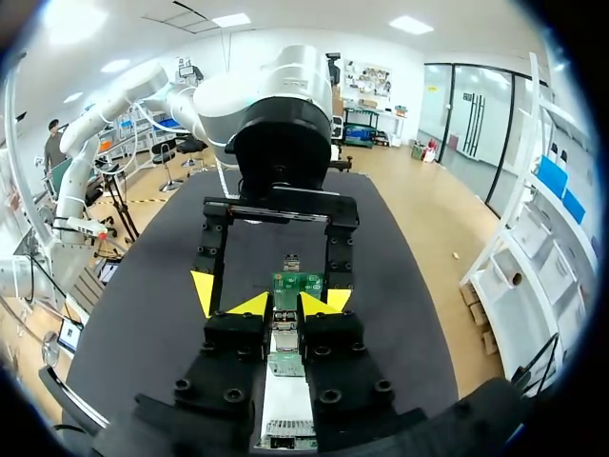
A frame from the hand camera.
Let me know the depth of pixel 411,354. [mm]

It's about 216 mm away.

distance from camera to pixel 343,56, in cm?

It's 260.4 cm away.

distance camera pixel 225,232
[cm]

I'd say 16.8 cm.

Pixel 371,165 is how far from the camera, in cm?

I'd say 269.6 cm.

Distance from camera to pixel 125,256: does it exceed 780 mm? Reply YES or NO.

NO

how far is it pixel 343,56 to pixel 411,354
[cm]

roughly 403.9 cm

